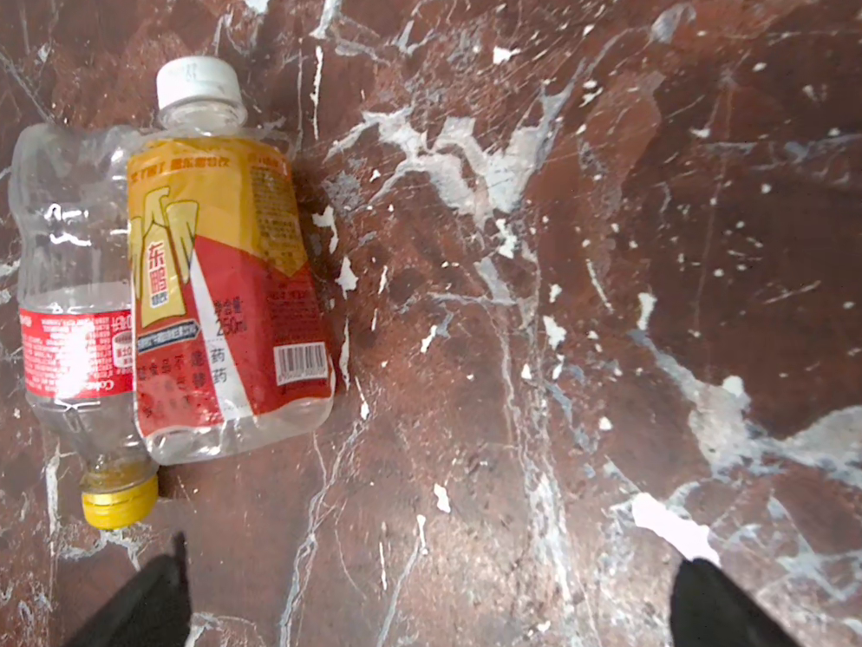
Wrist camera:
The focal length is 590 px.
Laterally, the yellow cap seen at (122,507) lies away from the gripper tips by 126 mm to the left.
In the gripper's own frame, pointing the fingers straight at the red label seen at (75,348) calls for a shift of 129 mm to the left and 44 mm down.
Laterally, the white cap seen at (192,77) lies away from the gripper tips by 82 mm to the left.
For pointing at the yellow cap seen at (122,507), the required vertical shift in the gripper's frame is down.
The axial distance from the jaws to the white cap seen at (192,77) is 159 mm.
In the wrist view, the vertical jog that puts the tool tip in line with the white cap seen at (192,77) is 43 mm up.
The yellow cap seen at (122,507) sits 251 mm from the camera.
